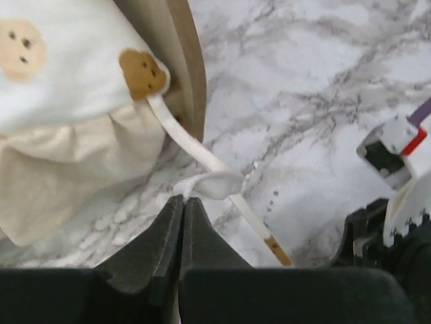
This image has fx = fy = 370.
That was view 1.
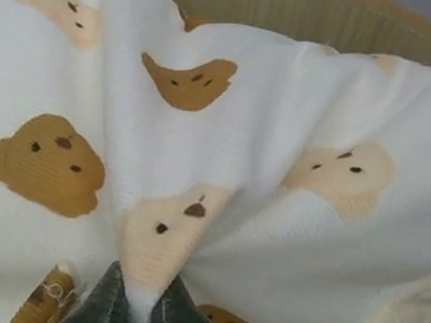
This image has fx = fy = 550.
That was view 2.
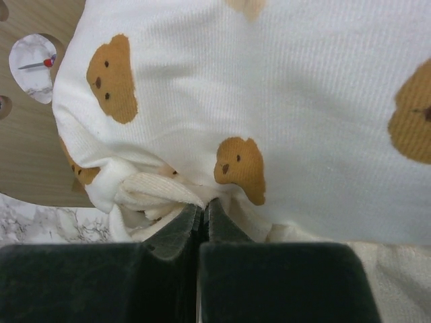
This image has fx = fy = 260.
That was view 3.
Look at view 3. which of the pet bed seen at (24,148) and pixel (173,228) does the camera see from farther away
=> the pet bed seen at (24,148)
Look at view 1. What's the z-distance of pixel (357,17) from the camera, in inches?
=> roughly 18.2 inches
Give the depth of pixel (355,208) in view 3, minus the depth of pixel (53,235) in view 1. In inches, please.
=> -10.6 inches
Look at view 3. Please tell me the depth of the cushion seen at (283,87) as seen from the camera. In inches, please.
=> roughly 3.7 inches
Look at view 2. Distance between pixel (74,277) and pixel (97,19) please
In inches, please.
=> roughly 3.5 inches
